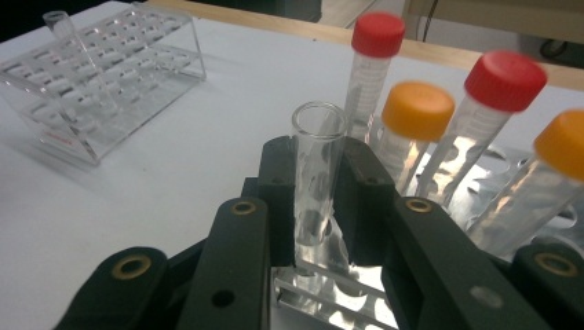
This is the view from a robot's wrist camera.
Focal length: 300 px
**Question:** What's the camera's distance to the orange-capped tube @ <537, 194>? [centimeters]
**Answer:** Looks like 9.3 centimeters.

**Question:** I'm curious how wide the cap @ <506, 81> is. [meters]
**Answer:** Looks like 0.020 meters.

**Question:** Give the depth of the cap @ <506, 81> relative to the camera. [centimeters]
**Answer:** The cap @ <506, 81> sits about 9.1 centimeters away.

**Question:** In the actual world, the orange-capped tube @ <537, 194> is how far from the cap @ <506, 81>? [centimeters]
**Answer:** It comes to 3.7 centimeters.

